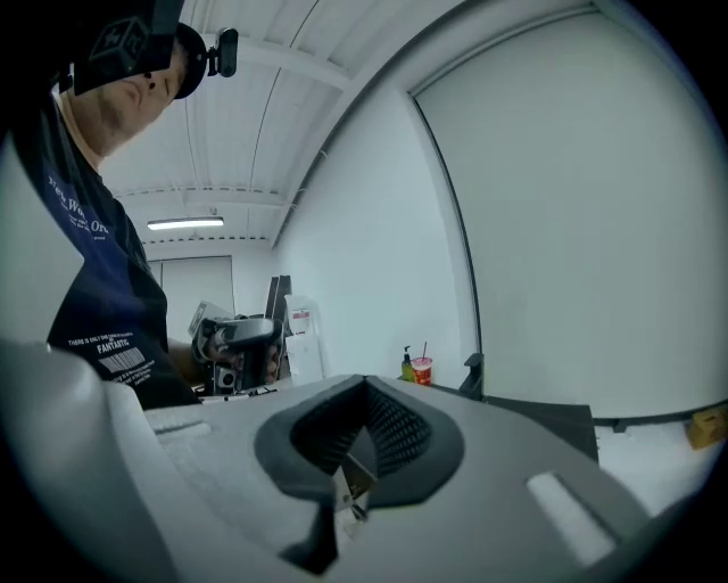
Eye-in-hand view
Out of the spot at pixel [239, 231] and the spot at pixel [395, 216], the one further from the camera is the spot at pixel [239, 231].
The distance from the camera to the spot at pixel [370, 219] is 102.1 centimetres.
Between the spot at pixel [305, 259] and the spot at pixel [355, 150], the lens is nearest to the spot at pixel [355, 150].
The spot at pixel [305, 255] appears at a camera distance of 198.2 centimetres.
From where the picture was taken, the spot at pixel [358, 318] is about 119.6 centimetres away.
A straight line from the spot at pixel [305, 259] to the spot at pixel [305, 255] would be 4.5 centimetres long.
